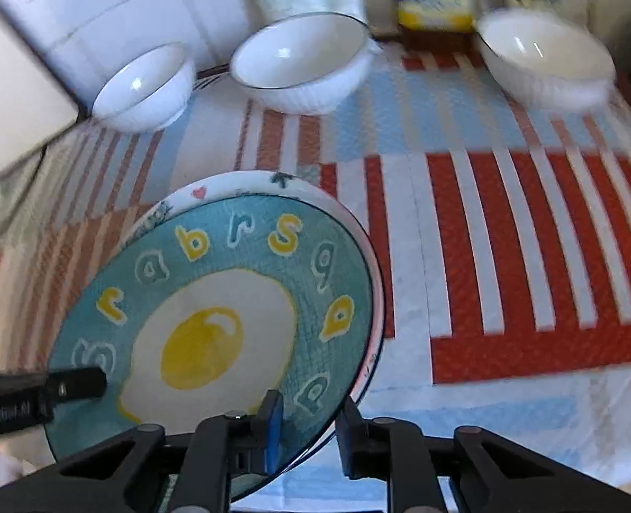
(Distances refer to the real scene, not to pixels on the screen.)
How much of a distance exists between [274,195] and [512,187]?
0.564 ft

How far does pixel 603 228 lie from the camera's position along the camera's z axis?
0.743 ft

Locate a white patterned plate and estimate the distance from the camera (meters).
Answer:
[253,182], 0.220 meters

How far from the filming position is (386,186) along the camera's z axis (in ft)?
0.93

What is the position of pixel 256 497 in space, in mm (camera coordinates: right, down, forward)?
(-35, 141, 200)

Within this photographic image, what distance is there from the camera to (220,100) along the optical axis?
0.39m

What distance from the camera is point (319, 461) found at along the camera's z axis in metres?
0.20

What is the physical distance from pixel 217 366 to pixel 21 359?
267mm

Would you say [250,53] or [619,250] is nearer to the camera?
[619,250]

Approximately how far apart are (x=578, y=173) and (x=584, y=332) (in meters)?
0.13

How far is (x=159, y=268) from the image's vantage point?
22.9cm

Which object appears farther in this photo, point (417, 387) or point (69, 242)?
point (69, 242)

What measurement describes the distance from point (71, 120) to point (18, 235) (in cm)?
17.7

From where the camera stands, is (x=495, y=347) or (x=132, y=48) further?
(x=132, y=48)

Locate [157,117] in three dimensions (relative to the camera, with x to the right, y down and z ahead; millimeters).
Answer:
(-156, -145, 358)

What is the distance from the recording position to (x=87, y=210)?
0.37 m

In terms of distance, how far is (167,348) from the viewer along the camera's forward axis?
208 millimetres

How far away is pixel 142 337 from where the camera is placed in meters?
0.21
